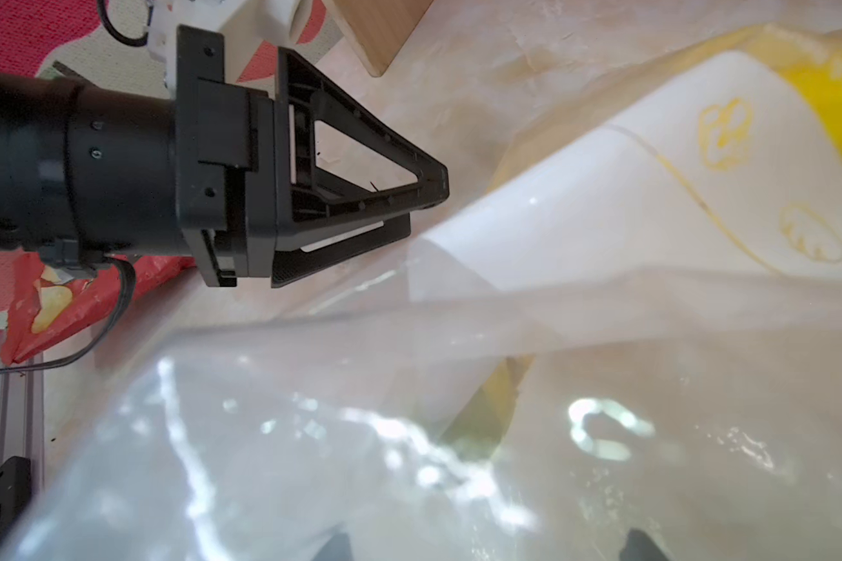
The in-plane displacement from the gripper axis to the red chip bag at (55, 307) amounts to 0.34 m to the left and 0.06 m down.
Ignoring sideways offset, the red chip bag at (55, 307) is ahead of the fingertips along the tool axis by 0.24 m.
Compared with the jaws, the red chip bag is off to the left.
